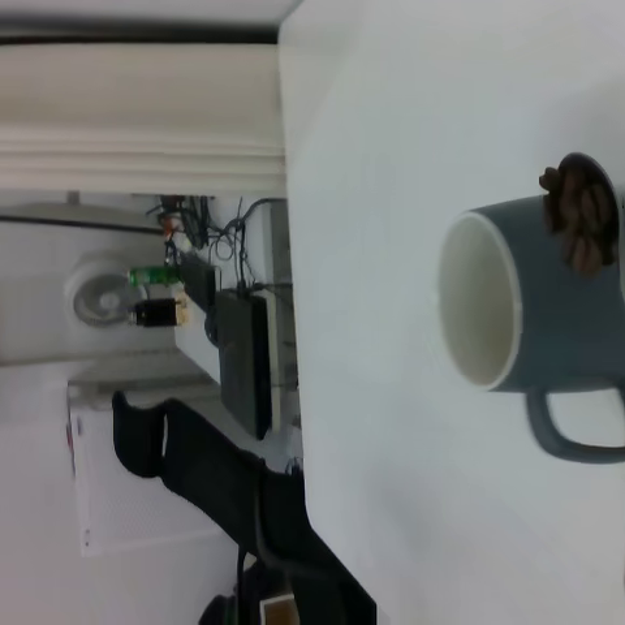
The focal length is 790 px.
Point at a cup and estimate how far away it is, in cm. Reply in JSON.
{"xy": [534, 328], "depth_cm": 31.0}
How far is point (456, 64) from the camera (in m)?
0.520
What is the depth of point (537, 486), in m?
0.479
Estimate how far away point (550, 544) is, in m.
0.473
